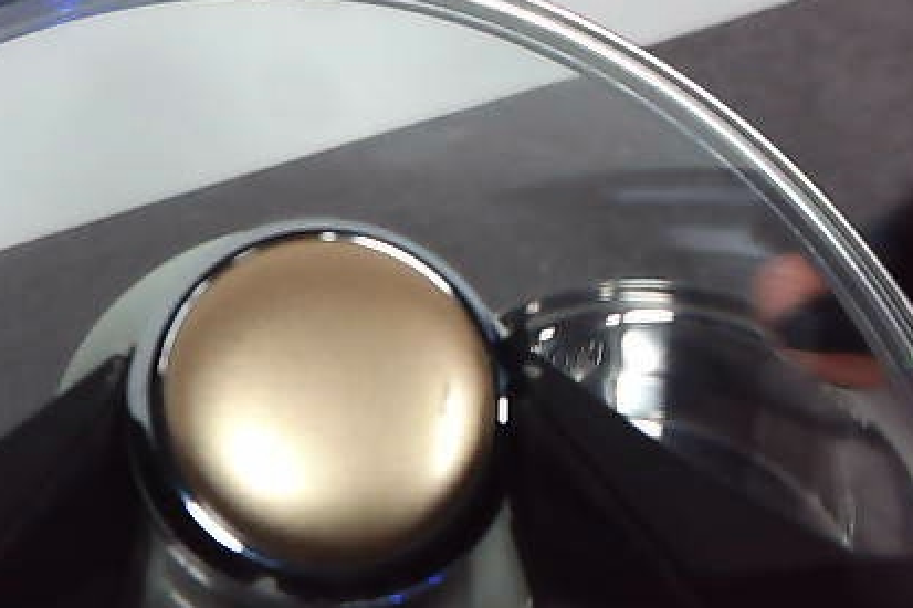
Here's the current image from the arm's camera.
is the round knob at 328,385 over 2.1 cm wide
Answer: Yep.
